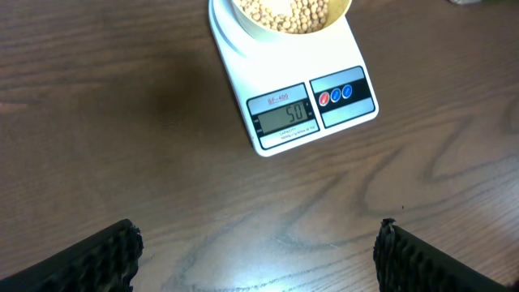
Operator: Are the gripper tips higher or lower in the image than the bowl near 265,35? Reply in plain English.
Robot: The gripper tips are lower in the image.
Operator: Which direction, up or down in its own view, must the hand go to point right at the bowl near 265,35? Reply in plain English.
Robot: Pointing the TCP at the bowl near 265,35 means moving it in the image up.
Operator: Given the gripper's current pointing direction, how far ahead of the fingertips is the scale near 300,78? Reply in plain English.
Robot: Moving straight along its axis, the tool tip reaches the level of the scale near 300,78 after 21.4 centimeters.
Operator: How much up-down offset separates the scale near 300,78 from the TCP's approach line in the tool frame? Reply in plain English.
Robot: To line the gripper up with the scale near 300,78 in its own frame, it must move 1.4 centimeters up.
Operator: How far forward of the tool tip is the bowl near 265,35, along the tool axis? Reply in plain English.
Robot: Projected onto the approach axis, the distance from the fingertips to the bowl near 265,35 comes to 18.4 centimeters.
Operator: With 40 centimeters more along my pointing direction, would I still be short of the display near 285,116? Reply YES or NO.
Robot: NO.
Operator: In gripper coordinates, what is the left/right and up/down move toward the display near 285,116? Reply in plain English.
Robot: To center the display near 285,116 on the tool axis, the gripper moves 2.5 centimeters right and 2.1 centimeters down.
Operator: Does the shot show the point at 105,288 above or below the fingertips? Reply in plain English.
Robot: The point at 105,288 appears below the fingertips in the shot.
